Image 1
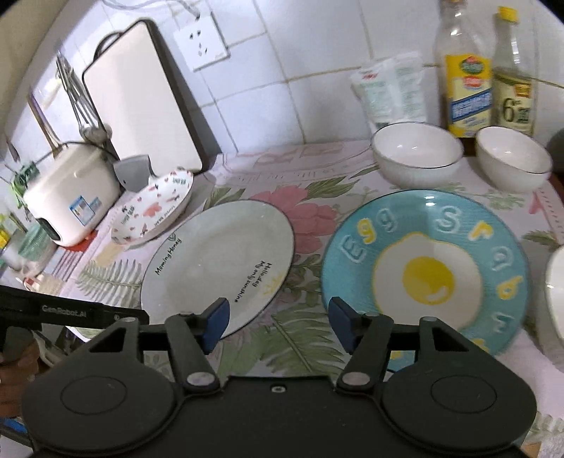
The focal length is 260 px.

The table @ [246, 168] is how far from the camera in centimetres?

46.7

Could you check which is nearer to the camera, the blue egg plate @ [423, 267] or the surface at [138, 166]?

blue egg plate @ [423, 267]

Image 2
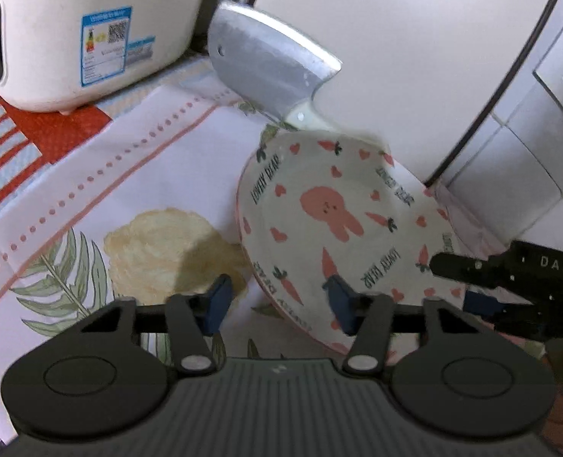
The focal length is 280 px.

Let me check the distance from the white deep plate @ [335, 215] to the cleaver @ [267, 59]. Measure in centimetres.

17.9

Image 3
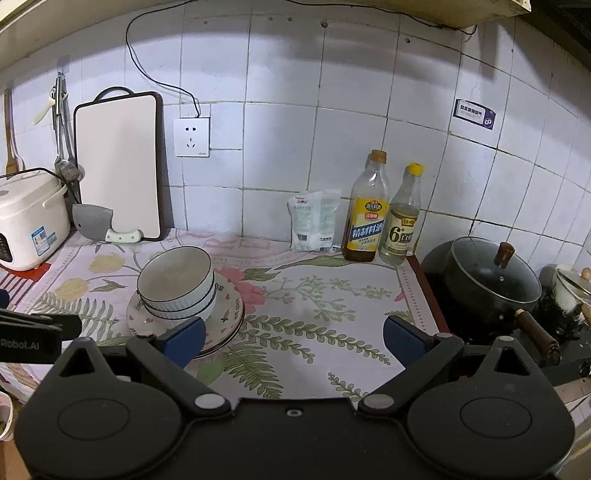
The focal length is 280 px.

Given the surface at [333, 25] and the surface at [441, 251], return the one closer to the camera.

surface at [333, 25]

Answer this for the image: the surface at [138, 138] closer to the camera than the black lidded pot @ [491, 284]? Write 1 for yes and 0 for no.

0

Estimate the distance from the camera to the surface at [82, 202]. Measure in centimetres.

62.6

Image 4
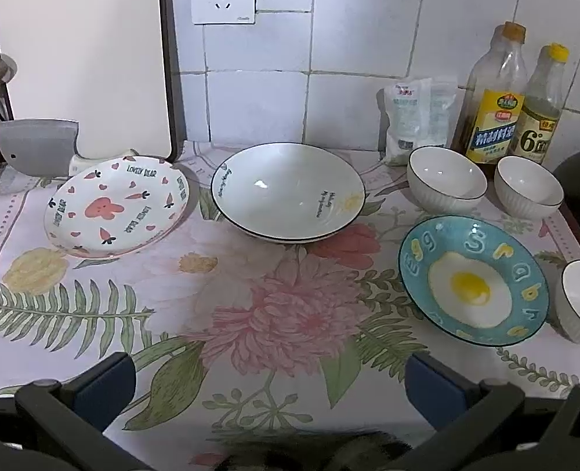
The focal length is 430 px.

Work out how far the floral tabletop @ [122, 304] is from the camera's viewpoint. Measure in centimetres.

45.7

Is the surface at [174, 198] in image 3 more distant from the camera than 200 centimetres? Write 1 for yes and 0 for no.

0

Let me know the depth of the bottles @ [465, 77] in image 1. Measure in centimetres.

22.3

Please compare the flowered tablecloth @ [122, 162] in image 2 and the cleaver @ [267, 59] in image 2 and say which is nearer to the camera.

flowered tablecloth

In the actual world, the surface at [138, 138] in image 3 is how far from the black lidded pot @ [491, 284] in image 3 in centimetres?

82.5

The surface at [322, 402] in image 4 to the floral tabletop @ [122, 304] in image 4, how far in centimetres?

24.4

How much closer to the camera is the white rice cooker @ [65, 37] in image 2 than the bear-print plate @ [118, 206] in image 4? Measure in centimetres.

44.3

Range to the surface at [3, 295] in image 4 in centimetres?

45.0

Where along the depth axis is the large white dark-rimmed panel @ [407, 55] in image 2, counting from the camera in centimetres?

21.9

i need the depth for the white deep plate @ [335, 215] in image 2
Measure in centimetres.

22.9

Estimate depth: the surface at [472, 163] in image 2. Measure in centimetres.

30.0

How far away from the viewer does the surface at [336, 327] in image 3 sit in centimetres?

49.0

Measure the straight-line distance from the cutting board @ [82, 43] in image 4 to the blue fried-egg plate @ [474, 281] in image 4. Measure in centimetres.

61.1

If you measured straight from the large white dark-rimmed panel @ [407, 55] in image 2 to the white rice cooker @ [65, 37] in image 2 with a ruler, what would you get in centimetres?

29.8

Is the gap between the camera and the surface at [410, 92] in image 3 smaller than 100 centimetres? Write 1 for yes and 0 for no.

1

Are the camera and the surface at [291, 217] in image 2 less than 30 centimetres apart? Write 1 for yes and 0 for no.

1

